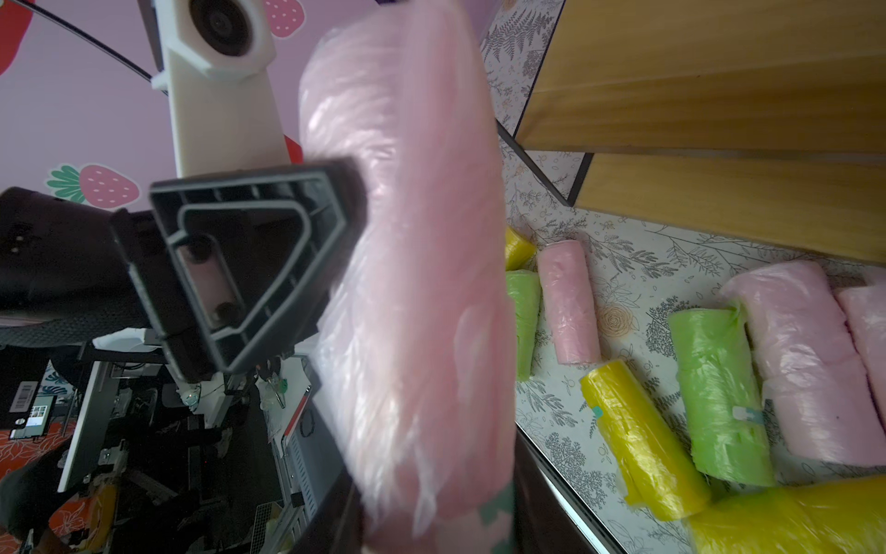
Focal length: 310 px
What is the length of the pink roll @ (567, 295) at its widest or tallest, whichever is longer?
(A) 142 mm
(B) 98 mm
(A) 142 mm
